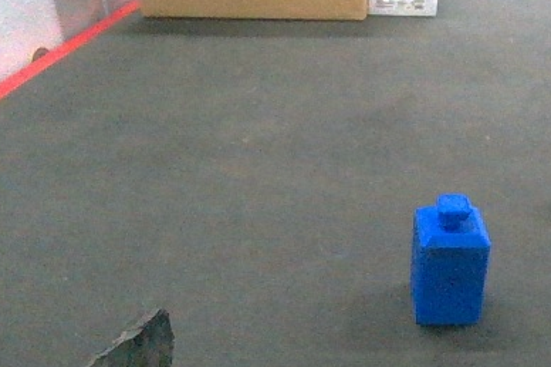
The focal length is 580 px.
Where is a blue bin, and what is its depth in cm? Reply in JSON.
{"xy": [452, 246], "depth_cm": 37.1}
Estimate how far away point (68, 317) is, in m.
0.421
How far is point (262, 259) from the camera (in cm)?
47.8
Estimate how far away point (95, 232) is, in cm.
51.5
